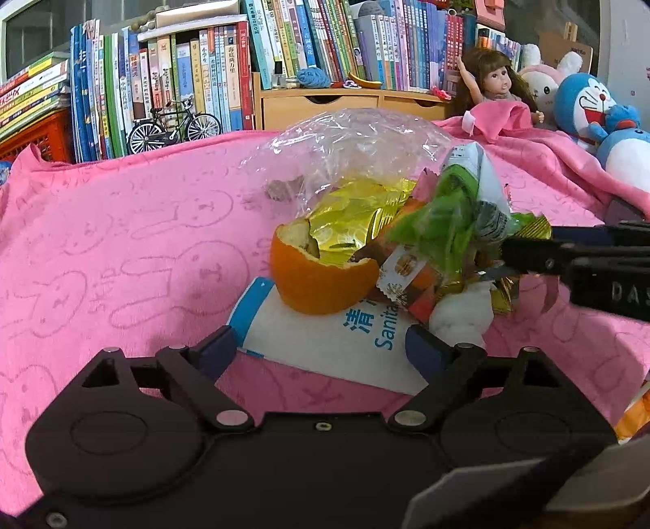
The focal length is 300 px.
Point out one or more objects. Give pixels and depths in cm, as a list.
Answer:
- white packet (325, 346): 15.5 cm
- orange peel (321, 285): 15.2 cm

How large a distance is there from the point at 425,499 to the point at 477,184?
0.451 feet

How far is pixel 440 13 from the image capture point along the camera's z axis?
0.48 meters

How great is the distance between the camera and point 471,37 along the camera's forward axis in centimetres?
50.9

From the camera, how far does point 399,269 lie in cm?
15.3

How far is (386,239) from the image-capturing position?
154 mm

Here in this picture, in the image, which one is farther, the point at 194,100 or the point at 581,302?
the point at 194,100

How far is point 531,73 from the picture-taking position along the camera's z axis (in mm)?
469

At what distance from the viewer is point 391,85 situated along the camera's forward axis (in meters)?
0.55

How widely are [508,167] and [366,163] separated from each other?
0.38 m

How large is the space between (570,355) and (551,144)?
1.323 ft

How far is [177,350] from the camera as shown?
9.0 centimetres

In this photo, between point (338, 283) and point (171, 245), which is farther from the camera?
point (171, 245)

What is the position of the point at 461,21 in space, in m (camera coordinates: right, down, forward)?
(0.320, -0.547, 0.493)

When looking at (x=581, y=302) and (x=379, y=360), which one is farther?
(x=379, y=360)

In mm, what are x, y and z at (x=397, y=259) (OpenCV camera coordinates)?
(37, 1, 152)

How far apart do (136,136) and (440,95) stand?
2.012ft

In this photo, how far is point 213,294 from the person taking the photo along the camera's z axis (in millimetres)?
186
